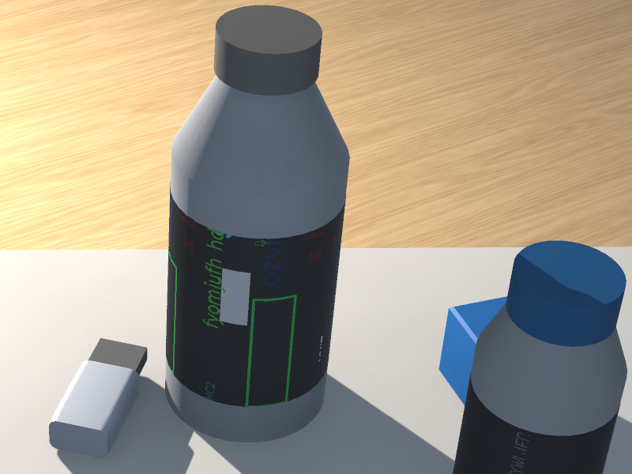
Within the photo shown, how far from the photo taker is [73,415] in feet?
1.50

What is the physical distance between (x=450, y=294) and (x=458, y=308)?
0.06 m

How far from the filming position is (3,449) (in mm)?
461

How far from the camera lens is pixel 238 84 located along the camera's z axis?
414 mm

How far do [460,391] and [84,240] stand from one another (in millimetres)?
655

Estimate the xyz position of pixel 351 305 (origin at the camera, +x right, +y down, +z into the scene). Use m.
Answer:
(0.013, 0.025, 0.535)

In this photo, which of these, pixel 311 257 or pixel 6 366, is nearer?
pixel 311 257

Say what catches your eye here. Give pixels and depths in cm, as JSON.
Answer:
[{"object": "plug", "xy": [98, 400], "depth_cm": 46.5}]

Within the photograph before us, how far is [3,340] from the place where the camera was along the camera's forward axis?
504 millimetres

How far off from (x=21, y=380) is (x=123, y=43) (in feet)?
3.00

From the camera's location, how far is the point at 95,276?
1.763 ft

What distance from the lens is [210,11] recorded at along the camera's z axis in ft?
4.71

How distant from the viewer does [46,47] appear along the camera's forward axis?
4.432 feet

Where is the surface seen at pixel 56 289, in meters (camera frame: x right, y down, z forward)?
(-0.092, 0.019, 0.529)

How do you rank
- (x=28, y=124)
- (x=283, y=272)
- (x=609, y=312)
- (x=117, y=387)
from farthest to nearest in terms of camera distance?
(x=28, y=124)
(x=117, y=387)
(x=283, y=272)
(x=609, y=312)

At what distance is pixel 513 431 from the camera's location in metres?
0.40

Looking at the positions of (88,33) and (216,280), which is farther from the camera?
(88,33)
